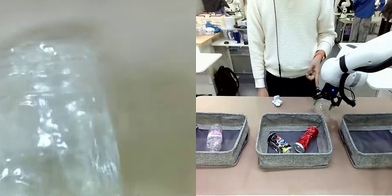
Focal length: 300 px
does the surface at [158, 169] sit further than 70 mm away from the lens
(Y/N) Y.
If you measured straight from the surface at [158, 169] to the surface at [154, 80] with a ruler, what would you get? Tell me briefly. Straight-line distance, the surface at [158, 169] to the surface at [154, 80]: 48 mm.
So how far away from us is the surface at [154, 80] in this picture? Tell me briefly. The surface at [154, 80] has a depth from the camera of 153 mm.
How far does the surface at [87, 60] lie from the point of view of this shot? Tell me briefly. Relative to the camera, the surface at [87, 60] sits at a depth of 154 mm.
